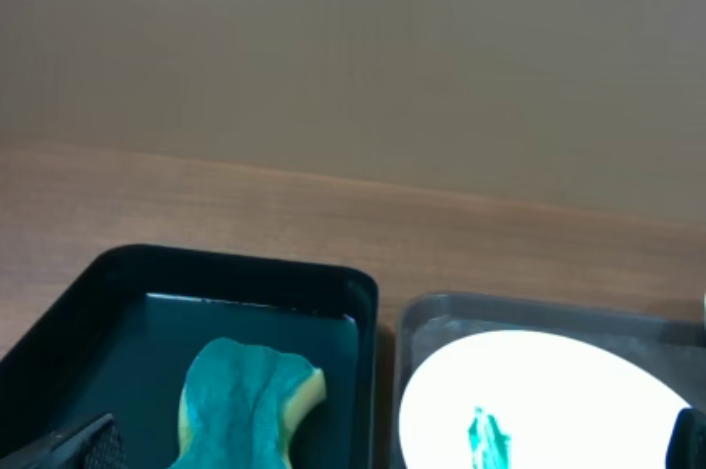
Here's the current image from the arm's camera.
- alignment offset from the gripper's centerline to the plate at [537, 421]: 84 mm to the right, 165 mm down
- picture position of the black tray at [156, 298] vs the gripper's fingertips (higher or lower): higher
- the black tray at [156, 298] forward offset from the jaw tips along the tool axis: 253 mm
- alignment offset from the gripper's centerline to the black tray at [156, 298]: 168 mm to the left, 127 mm down
